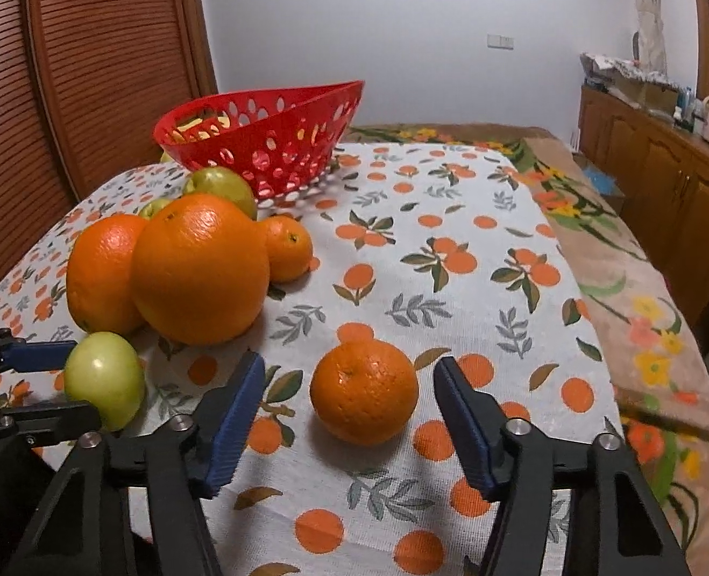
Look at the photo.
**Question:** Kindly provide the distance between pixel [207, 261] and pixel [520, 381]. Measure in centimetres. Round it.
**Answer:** 17 centimetres.

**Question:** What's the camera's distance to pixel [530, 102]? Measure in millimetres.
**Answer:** 1716 millimetres.

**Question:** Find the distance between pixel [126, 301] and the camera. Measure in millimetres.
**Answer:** 168 millimetres.

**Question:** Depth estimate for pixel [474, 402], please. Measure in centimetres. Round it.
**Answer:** 9 centimetres.

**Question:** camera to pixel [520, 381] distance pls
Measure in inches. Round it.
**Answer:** 6 inches.

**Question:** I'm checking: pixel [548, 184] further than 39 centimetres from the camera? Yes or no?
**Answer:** Yes.

